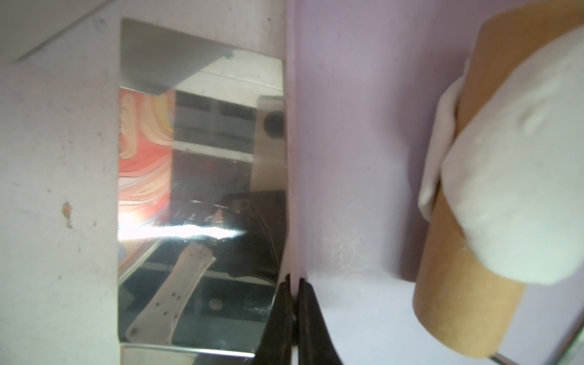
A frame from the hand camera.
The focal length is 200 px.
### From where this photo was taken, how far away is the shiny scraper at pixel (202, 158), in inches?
3in

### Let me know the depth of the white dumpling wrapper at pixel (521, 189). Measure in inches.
2in

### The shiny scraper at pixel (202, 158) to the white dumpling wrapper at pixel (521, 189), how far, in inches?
4in

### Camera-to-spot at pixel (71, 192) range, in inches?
3in

